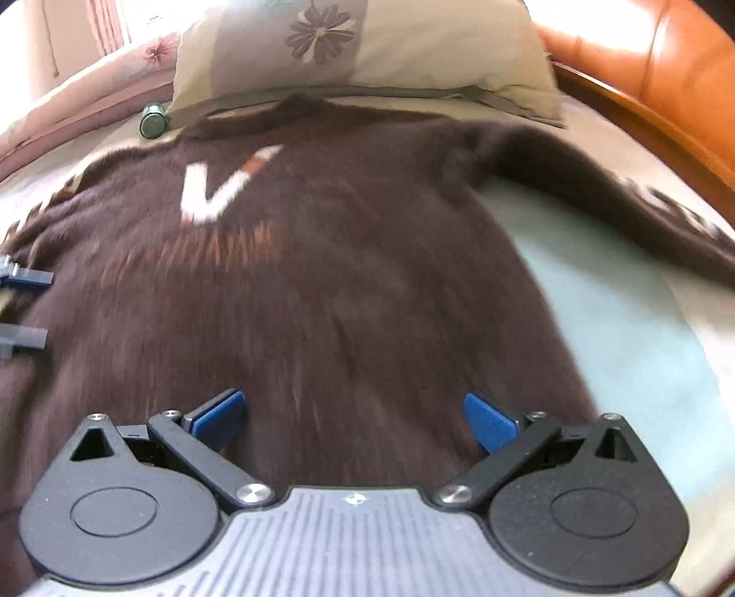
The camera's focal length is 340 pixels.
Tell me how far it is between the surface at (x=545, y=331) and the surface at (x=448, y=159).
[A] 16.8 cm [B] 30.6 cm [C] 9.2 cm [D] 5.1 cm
A
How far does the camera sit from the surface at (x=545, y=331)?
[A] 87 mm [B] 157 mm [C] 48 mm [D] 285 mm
B
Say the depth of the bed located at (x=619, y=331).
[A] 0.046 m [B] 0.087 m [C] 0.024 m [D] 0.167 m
D
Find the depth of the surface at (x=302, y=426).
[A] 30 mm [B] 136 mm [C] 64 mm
B
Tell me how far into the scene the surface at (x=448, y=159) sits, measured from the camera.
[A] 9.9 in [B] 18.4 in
A
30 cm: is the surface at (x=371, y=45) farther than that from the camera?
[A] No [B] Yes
B
